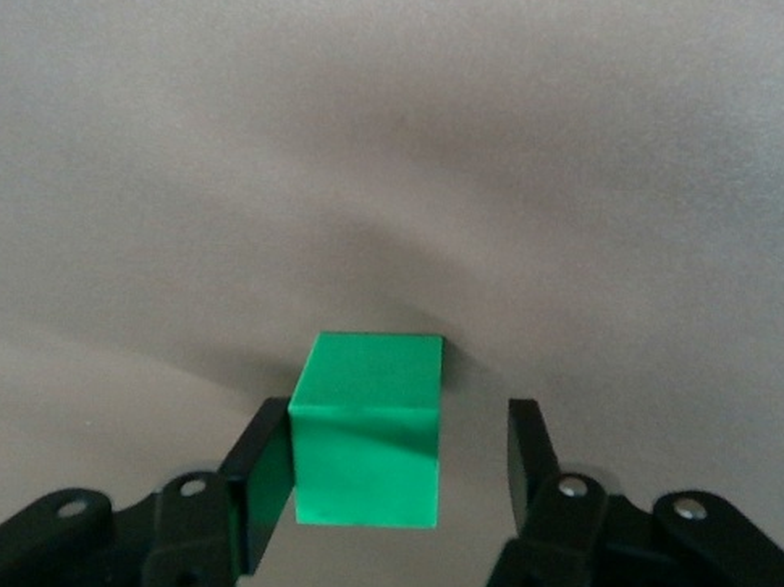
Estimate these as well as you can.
<question>Length of the green cube? No need to be exact. Tell me briefly.</question>
<answer>0.05 m, roughly.</answer>
<question>Any idea how wide the green cube is? No need to be exact. Tell me briefly.</question>
<answer>Looks like 0.03 m.</answer>
